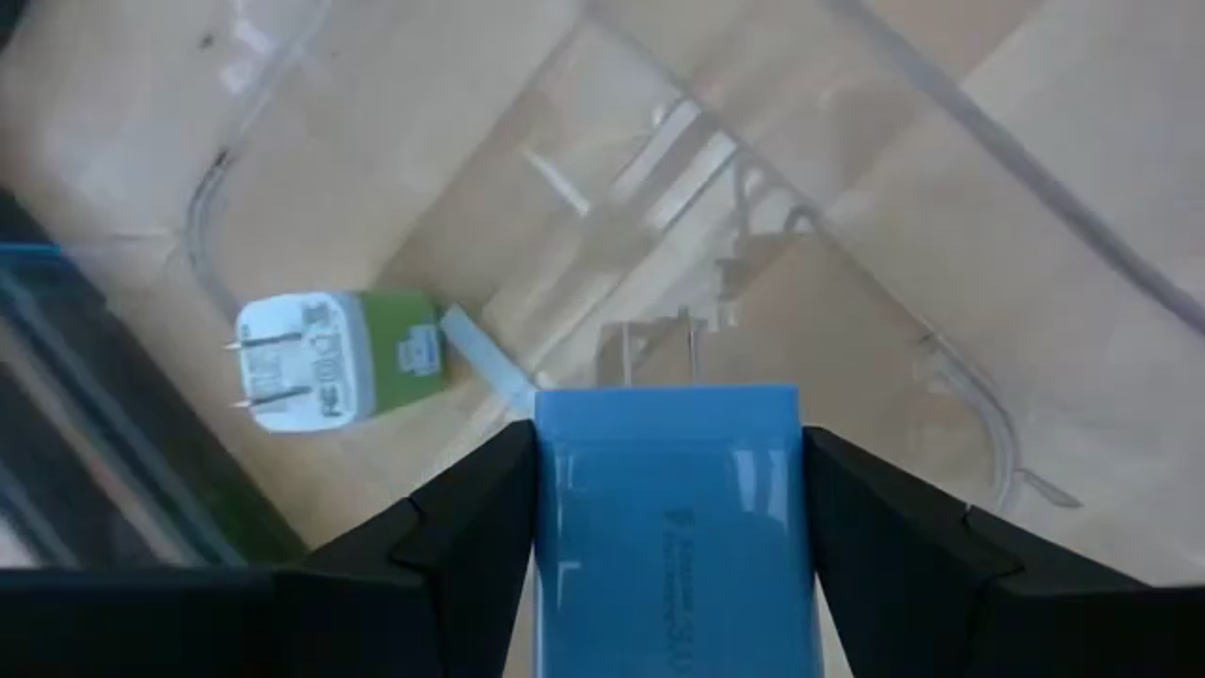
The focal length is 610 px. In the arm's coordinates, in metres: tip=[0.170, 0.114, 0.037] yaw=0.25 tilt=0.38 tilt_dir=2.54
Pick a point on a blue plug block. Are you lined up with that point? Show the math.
Blue plug block: at (671, 518)
Going straight down, the gripper lands at: (664, 451)
Error right in the picture ~ 0.004 m
Error up in the picture ~ -0.006 m
Picture right, in the arm's axes = (cos(yaw), sin(yaw)) = (cos(0.25), sin(0.25)) = (0.969, 0.247)
Picture up, in the arm's axes = (-sin(yaw), cos(yaw)) = (-0.247, 0.969)
Move = error right * picture right + error up * picture up = 0.004 * (0.969, 0.247) + (-0.006) * (-0.247, 0.969) = (0.005, -0.005) m
New position = tip + move = (0.170, 0.114) + (0.005, -0.005) = (0.175, 0.109) m
Distance to move = sqrt(0.005**2 + (-0.005)**2) = 0.007 m
Lined up (within 0.02 m)? 0.007 < 0.02, so yes
